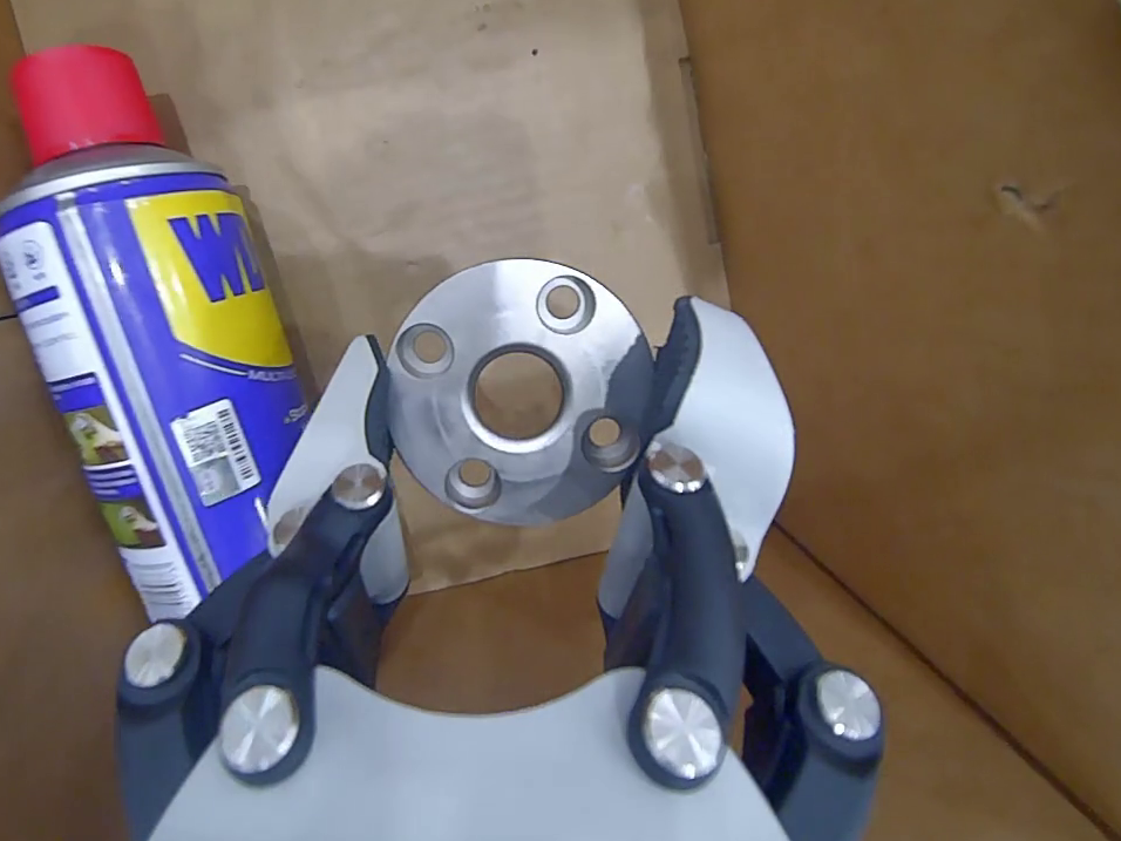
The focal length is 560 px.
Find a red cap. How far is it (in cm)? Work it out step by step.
Position in the image: (79, 96)
Edge pixels: (18, 110), (143, 89)
Size in the image = √((143 − 18)² + (110 − 89)²) = 127 px
True size ≈ 3.1 cm
Distance = focal length × true size ÷ size in the image = 560 × 3.1 ÷ 127 = 13.7 cm
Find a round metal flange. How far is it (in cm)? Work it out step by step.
Position in the image: (486, 312)
Edge pixels: (494, 521), (536, 260)
Size in the image = √((536 − 494)² + (521 − 260)²) = 264 px
True size ≈ 5.6 cm
Distance = focal length × true size ÷ size in the image = 560 × 5.6 ÷ 264 = 11.9 cm
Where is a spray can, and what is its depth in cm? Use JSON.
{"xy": [126, 251], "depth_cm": 13.5}
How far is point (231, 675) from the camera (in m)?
0.063
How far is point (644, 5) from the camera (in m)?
0.186
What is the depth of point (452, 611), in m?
0.212
